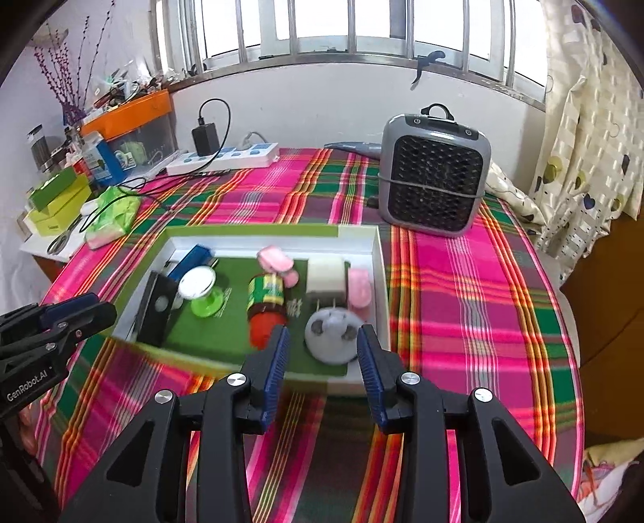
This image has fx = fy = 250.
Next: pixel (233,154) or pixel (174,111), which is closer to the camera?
pixel (233,154)
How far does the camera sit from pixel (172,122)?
around 55.5cm
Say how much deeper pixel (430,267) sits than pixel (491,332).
around 5.5cm
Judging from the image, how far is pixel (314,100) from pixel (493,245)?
around 51.4cm
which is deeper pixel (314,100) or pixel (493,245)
pixel (314,100)
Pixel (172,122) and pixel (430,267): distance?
around 79.0cm
